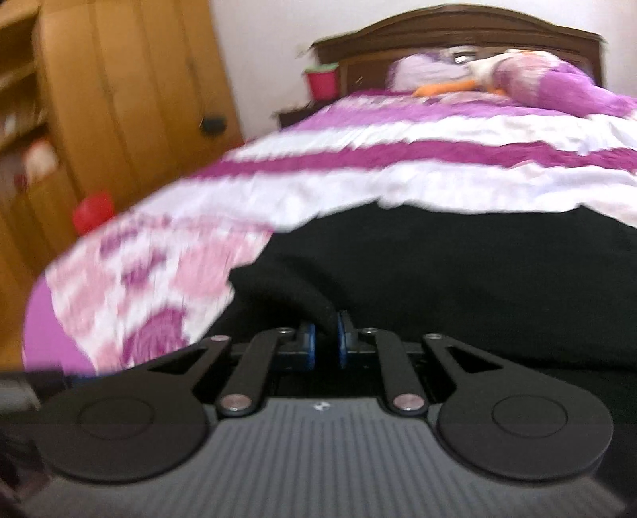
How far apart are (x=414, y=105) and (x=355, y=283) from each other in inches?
44.23

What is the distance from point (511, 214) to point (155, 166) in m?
2.13

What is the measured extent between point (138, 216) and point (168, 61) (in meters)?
1.89

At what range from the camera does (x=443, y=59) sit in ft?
4.84

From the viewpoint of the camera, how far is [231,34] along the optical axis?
2034 millimetres

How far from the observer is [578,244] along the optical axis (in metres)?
0.21

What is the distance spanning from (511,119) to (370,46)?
5.104 feet

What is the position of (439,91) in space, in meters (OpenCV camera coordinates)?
(0.574, -0.760, 1.232)

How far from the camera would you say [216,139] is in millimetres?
2280

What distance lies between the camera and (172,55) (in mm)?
1729

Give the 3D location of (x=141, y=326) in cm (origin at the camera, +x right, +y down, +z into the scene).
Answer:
(-18.5, 8.2, 25.5)

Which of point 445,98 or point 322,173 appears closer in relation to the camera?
point 322,173

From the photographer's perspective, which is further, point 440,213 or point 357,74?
point 357,74

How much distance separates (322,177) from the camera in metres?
0.49

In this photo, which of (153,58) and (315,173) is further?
(153,58)

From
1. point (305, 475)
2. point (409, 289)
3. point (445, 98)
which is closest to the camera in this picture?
point (305, 475)

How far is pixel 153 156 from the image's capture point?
1780 millimetres

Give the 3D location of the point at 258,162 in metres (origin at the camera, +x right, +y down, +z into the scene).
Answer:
(-0.172, -0.224, 0.762)

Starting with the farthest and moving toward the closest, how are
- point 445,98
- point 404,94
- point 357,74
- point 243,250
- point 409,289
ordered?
point 357,74
point 404,94
point 445,98
point 243,250
point 409,289

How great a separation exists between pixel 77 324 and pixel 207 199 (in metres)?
0.35

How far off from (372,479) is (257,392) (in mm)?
33

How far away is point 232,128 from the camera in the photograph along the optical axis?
95.37 inches

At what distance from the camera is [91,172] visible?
138.1 centimetres
